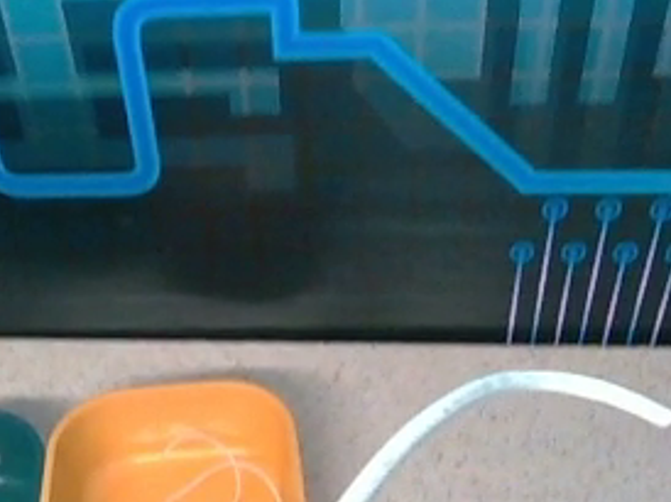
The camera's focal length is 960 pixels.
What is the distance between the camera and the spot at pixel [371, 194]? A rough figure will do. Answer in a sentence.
The depth of the spot at pixel [371, 194] is 689 millimeters.

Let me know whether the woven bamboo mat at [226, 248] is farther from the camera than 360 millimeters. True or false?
I can't find the woven bamboo mat in this picture.

